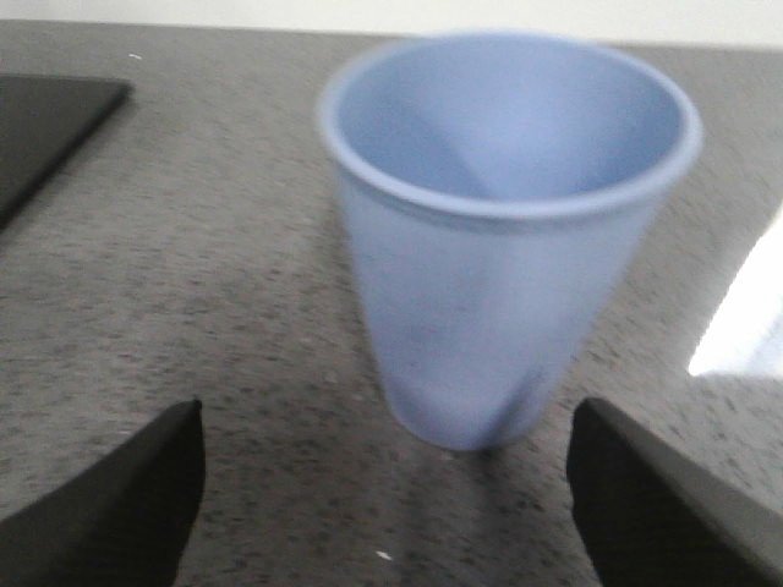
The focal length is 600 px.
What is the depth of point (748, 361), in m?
0.22
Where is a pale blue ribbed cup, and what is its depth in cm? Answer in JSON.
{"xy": [509, 162], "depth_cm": 18.3}
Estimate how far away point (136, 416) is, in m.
0.20
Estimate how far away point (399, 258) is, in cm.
12.9
